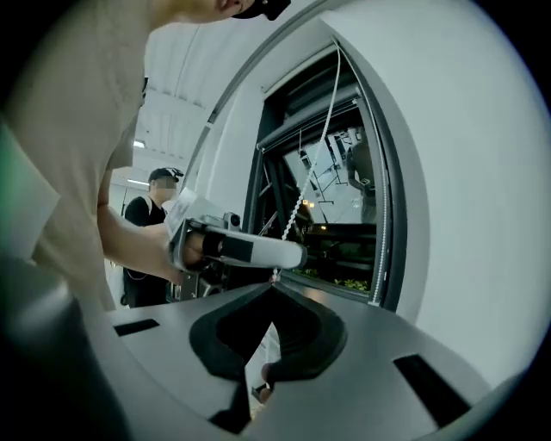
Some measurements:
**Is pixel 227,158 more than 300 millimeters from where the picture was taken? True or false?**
True

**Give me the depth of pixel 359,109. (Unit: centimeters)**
37.9 centimeters

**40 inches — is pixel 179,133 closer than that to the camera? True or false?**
False

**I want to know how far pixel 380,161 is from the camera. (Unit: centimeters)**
32.6 centimeters

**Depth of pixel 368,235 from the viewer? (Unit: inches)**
31.8 inches

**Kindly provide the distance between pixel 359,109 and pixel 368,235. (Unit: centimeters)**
78.2 centimeters

